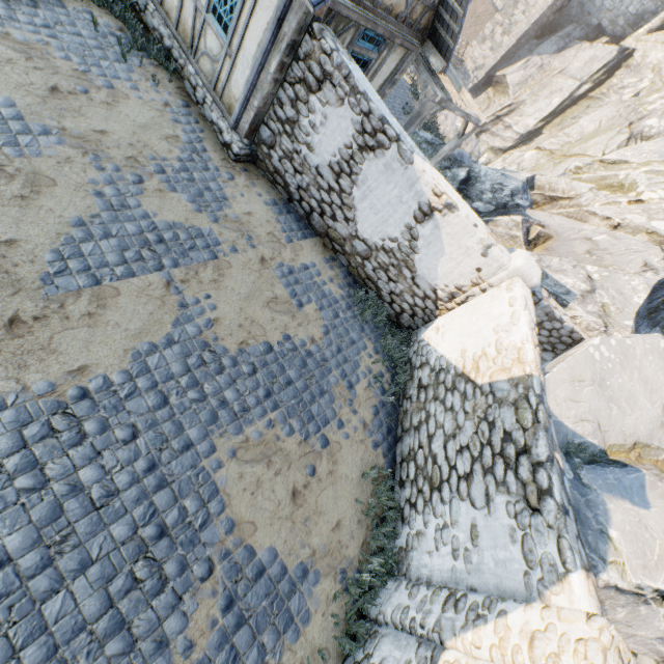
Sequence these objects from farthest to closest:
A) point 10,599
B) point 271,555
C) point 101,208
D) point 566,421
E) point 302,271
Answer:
point 302,271 > point 566,421 > point 101,208 > point 271,555 > point 10,599

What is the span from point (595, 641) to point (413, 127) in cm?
1082

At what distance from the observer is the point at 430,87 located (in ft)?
28.2

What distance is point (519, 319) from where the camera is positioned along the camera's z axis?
6.00 metres

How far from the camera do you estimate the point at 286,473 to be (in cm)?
536

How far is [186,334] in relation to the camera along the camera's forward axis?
17.5 feet

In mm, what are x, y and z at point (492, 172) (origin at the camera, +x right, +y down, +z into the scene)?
(6925, -6881, 14344)

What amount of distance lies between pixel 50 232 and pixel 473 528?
7506 millimetres

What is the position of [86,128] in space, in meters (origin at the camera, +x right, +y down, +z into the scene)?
(-4.30, -3.57, 5.82)

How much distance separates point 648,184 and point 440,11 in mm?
11880

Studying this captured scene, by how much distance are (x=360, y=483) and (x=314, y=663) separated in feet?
8.03

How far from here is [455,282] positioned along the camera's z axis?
722cm

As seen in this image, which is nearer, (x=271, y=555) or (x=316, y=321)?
(x=271, y=555)

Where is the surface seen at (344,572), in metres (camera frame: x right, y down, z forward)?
(0.21, 3.80, 5.25)

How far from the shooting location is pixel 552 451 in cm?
460

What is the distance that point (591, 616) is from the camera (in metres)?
3.36

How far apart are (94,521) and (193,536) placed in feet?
3.78

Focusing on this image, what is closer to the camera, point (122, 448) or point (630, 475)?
point (122, 448)

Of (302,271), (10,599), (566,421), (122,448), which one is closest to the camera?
(10,599)

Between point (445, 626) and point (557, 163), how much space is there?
27.3 metres

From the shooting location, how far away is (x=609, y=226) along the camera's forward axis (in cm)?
1244

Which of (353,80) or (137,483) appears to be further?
(353,80)

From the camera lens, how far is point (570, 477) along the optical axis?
520 cm
